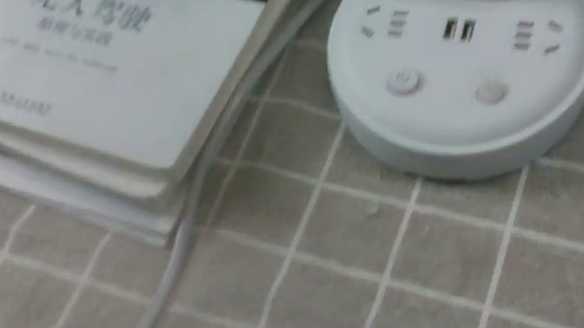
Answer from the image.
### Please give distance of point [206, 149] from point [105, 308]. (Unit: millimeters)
92 mm.

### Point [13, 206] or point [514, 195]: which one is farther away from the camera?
Point [13, 206].

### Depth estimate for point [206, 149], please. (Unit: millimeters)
414 mm.

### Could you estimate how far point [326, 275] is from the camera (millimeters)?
377 mm.

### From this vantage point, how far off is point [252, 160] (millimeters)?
415 mm.

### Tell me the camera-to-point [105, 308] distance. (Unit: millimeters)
394 mm.

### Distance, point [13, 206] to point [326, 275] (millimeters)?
174 mm.

